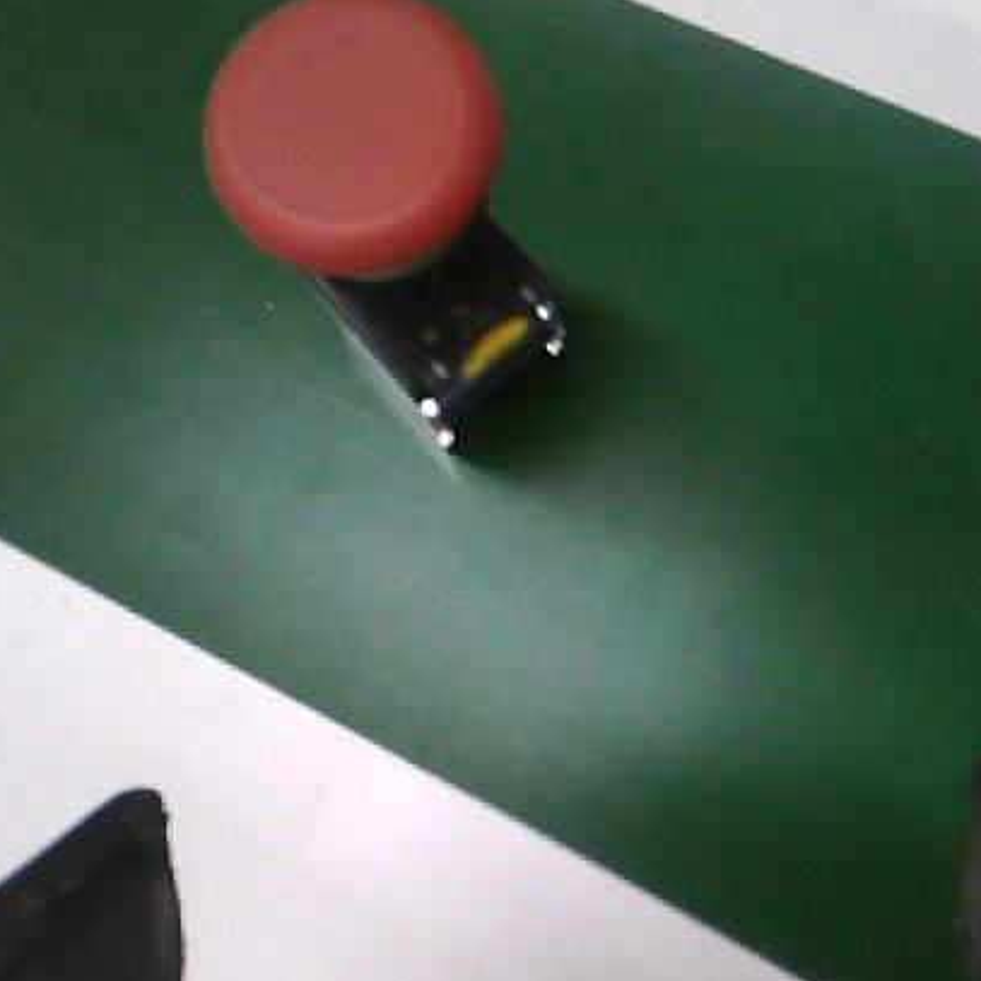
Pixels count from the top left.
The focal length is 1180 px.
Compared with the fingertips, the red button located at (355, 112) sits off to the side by 2.6 centimetres to the left.
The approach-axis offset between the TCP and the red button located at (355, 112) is 5.2 centimetres.
